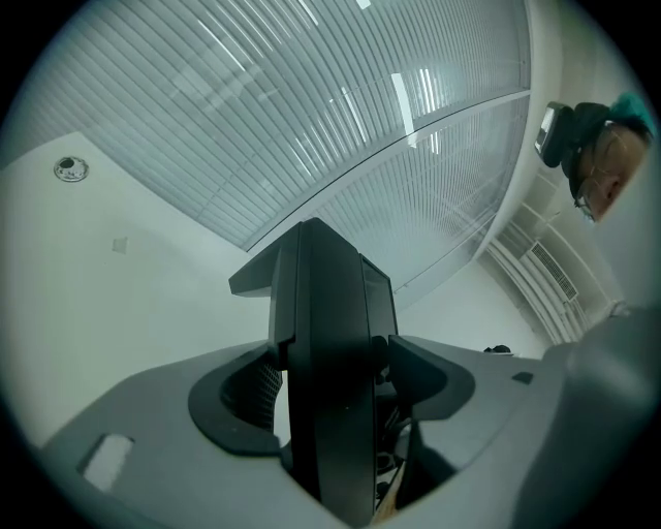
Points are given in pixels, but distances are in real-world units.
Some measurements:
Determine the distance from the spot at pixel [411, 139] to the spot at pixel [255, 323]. around 0.577 m
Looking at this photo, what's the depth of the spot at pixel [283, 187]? around 0.328 m
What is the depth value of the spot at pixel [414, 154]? around 0.366 m
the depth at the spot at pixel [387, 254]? around 0.704 m
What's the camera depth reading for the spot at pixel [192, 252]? around 0.228 m
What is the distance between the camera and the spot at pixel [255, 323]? around 0.276 m
